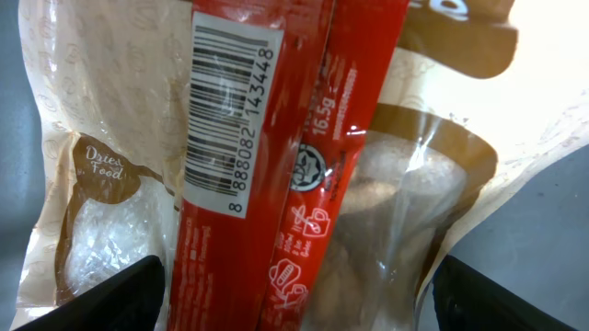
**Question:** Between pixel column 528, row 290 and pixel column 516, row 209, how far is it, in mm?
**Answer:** roughly 30 millimetres

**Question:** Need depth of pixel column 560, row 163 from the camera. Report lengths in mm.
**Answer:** roughly 86 millimetres

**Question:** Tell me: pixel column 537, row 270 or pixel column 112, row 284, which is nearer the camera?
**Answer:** pixel column 112, row 284

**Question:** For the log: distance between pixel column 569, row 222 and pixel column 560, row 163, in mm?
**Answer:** roughly 19 millimetres

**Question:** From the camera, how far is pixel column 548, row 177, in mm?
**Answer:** roughly 87 millimetres

